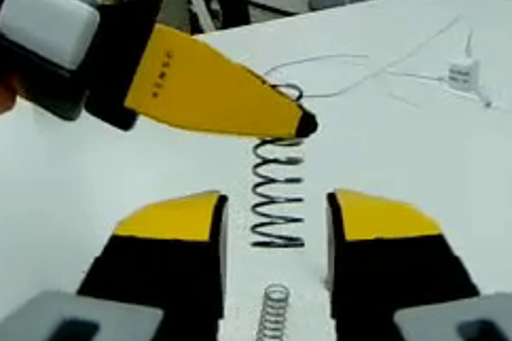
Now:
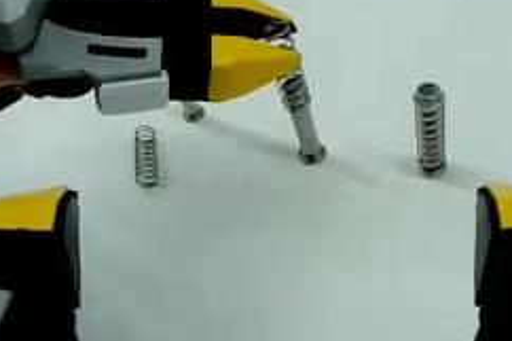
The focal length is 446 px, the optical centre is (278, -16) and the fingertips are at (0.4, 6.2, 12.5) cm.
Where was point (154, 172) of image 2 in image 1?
[278, 340]
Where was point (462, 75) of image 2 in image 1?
out of view
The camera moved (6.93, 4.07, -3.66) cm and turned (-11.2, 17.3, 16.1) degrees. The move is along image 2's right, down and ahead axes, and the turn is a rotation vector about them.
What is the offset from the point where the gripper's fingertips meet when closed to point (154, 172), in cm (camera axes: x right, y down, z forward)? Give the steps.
In image 1: (278, 340)
Lens distortion: too large to triangulate
Depth by eye ≈ 26.8 cm
Right of the camera ≈ -8.2 cm
Down from the camera ≈ 12.4 cm
Offset = (right, down, depth) − fingertips = (-8.2, 12.4, 26.8) − (0.4, 6.2, 12.5) = (-8.6, 6.2, 14.3) cm
Between the fingers? no
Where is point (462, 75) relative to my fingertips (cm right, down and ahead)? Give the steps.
In image 1: out of view, so can't triangulate
Depth by eye ≈ 28.9 cm
Right of the camera ≈ 12.9 cm
Down from the camera ≈ 6.4 cm
Offset = (right, down, depth) − fingertips = (12.9, 6.4, 28.9) − (0.4, 6.2, 12.5) = (12.5, 0.2, 16.4) cm
Between the fingers? no
